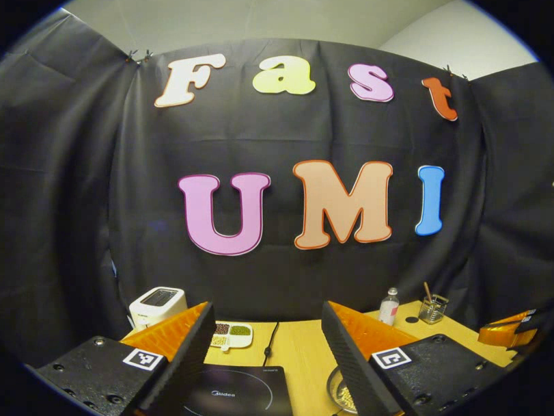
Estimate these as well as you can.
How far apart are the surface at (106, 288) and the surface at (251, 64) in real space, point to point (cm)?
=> I'd say 115.0 cm.
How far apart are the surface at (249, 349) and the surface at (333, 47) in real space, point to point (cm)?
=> I'd say 127.8 cm.
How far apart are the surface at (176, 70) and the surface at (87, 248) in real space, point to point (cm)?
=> I'd say 88.1 cm.
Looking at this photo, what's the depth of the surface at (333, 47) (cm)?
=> The surface at (333, 47) sits about 65.1 cm away.
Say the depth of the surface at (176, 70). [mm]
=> Roughly 674 mm from the viewpoint.
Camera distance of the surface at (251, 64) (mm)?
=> 664 mm from the camera.
